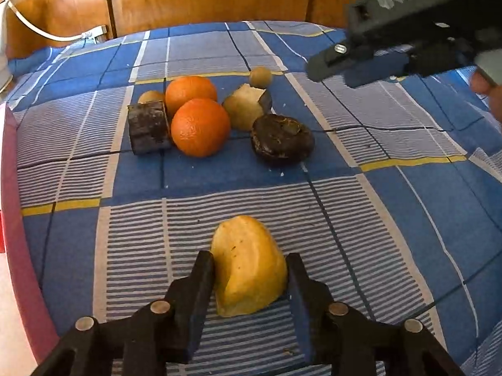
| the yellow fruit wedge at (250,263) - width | 3.0 centimetres |
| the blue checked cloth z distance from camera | 15.6 centimetres |
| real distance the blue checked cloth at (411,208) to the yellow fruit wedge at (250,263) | 13.2 centimetres |
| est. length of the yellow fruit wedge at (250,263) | 4.4 centimetres |
